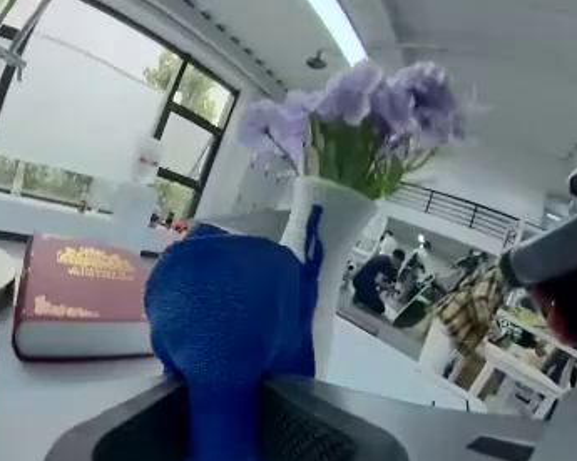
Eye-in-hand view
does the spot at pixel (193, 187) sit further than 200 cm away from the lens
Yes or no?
Yes
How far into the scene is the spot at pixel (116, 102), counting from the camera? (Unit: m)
2.180 m
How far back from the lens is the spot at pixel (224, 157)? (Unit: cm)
335.1 cm
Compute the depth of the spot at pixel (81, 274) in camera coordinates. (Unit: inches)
8.2 in
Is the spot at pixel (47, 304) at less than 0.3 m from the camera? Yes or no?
Yes
